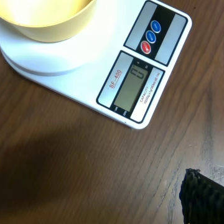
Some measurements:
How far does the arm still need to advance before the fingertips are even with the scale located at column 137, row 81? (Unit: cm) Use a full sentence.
The scale located at column 137, row 81 lies ahead of the gripper tips, along the gripper axis, by 14.5 centimeters.
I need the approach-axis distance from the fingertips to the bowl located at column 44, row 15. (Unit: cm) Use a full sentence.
The gripper's remaining advance to be level with the bowl located at column 44, row 15 is 17.4 centimeters.
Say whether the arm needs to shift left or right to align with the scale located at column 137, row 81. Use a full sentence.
The side of the gripper that the scale located at column 137, row 81 is on is the right.
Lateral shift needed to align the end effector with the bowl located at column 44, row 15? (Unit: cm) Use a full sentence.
The left/right displacement of the bowl located at column 44, row 15 relative to the tool tip is 4.9 centimeters left.
